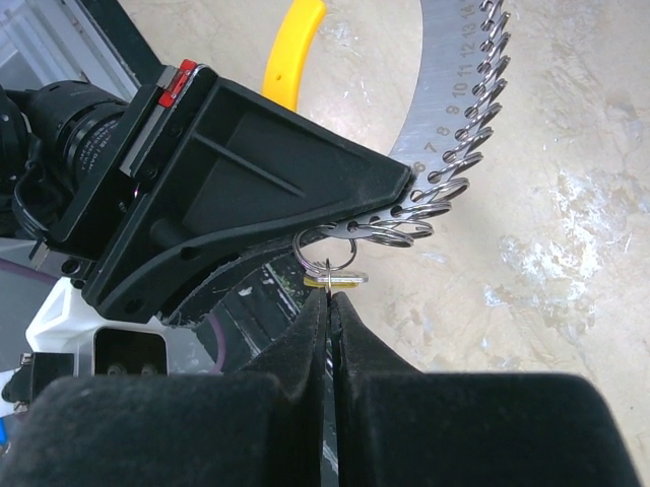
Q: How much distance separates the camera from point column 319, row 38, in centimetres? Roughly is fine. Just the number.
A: 42
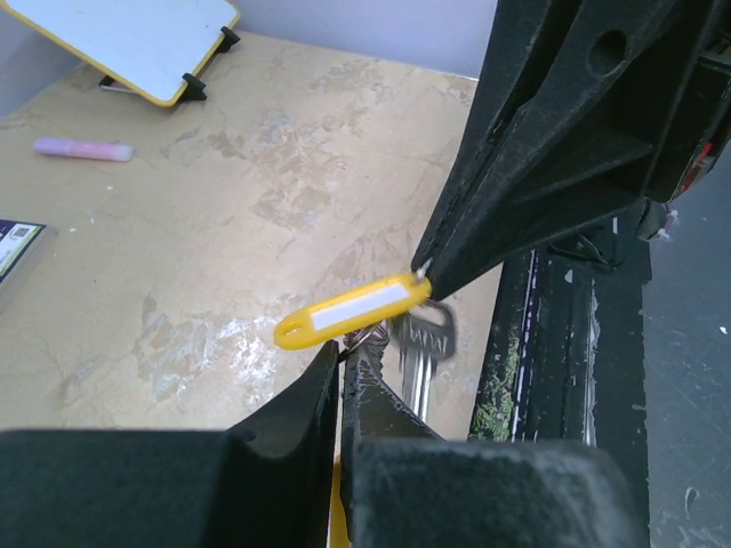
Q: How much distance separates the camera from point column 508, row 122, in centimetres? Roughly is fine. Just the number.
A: 12
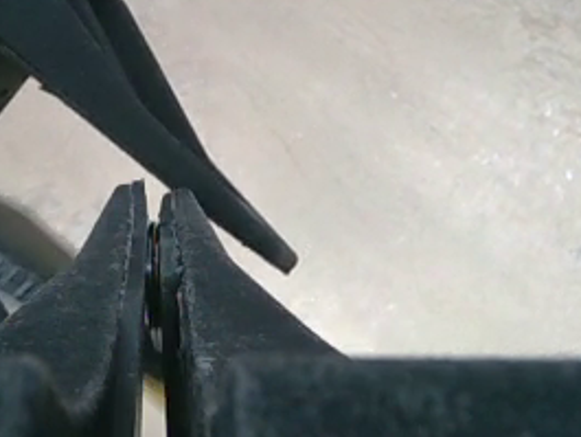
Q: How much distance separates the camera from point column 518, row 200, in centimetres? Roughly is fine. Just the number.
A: 47
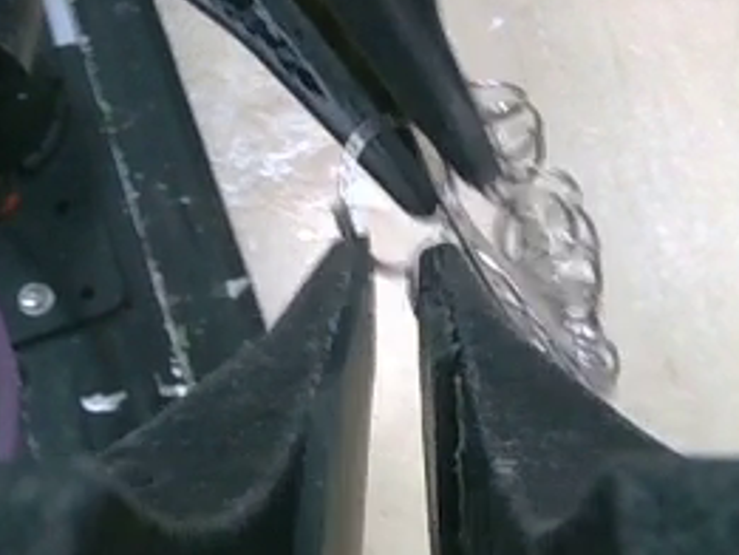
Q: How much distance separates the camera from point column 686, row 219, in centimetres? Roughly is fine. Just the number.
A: 47
